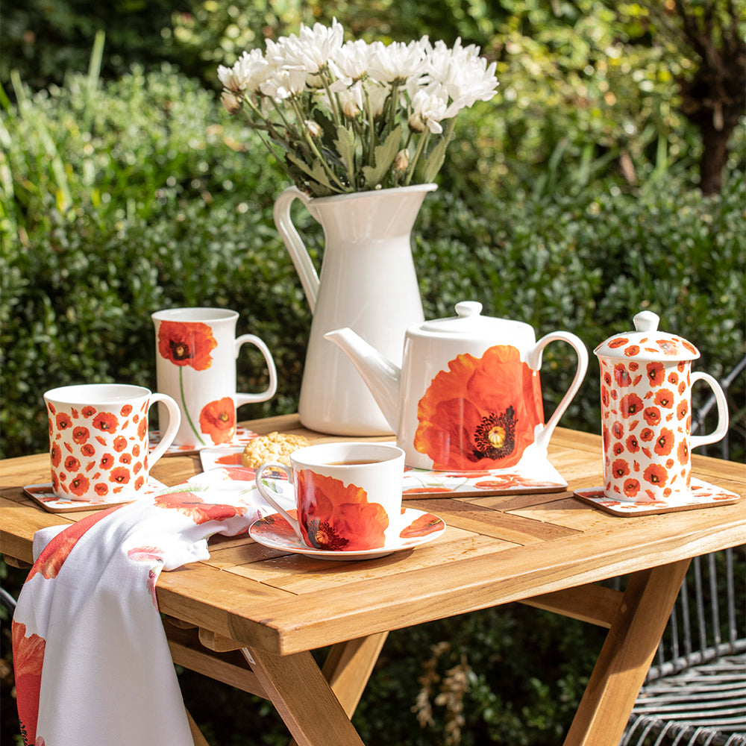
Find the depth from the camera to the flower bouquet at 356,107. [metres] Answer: I'd estimate 1.327 m.
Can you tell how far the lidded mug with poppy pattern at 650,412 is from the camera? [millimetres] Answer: 1181 mm, roughly.
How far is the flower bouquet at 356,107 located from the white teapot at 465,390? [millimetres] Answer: Around 268 mm.
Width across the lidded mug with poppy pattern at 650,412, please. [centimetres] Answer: Around 9.8 cm, I'd say.
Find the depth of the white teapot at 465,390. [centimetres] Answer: I'd say 126.8 cm.
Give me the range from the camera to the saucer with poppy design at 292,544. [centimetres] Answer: It's about 109.3 cm away.
